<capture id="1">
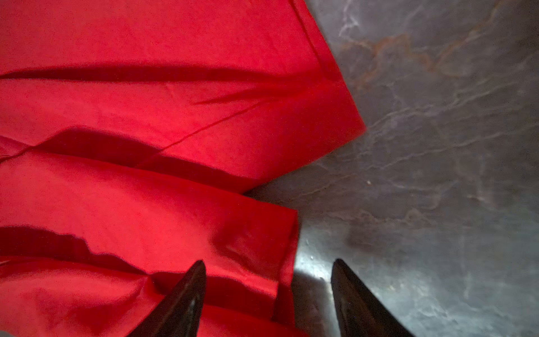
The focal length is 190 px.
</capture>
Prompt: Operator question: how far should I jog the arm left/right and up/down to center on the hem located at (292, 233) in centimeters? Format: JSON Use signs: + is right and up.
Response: {"right_cm": 1.7, "up_cm": 0.1}

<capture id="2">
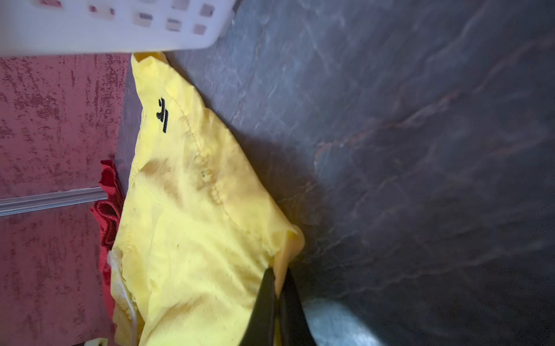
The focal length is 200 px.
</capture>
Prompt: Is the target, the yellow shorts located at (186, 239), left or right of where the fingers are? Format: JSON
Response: {"value": "left"}

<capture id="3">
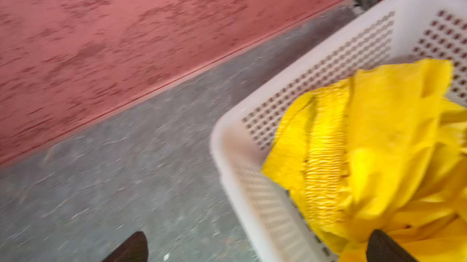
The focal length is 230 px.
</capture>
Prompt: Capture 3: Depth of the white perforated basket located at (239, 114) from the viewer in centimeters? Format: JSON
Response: {"value_cm": 28.1}

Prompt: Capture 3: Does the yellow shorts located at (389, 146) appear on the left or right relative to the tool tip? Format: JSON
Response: {"value": "right"}

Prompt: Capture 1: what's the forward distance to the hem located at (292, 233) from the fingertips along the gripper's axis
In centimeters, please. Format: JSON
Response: {"value_cm": 2.4}

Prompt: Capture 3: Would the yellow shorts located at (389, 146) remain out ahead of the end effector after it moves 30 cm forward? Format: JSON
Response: {"value": false}

